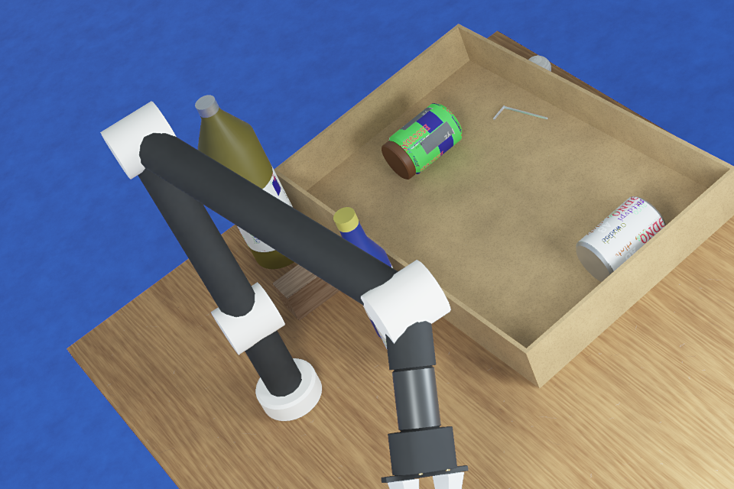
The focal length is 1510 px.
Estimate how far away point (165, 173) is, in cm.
181.1
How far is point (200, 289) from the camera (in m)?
2.348
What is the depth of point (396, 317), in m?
1.623
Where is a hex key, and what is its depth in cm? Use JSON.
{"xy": [518, 111], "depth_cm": 238.6}
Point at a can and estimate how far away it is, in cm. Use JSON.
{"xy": [618, 237], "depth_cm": 204.8}
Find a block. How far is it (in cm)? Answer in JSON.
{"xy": [303, 291], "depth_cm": 220.9}
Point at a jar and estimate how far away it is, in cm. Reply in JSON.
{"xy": [422, 140], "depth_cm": 232.0}
